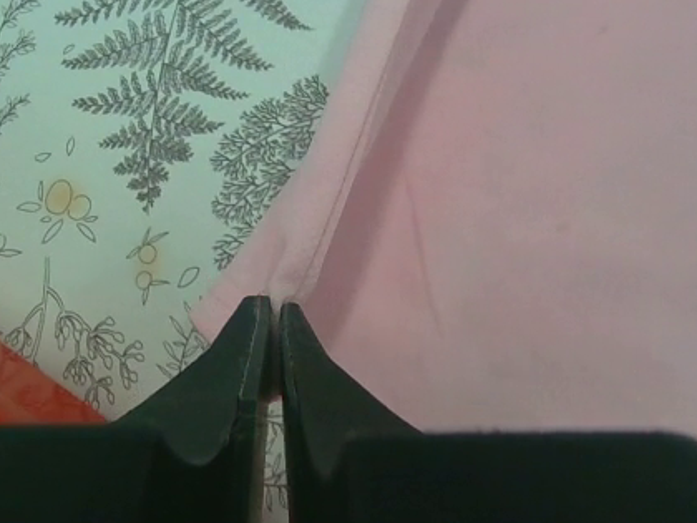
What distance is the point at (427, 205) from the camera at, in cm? 20.1 cm.
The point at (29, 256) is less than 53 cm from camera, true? Yes.
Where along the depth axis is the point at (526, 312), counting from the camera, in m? 0.193 m.
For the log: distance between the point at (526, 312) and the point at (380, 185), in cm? 5.7 cm.
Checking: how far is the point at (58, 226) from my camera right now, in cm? 22.6 cm.
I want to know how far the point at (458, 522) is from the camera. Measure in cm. 3.2 cm.
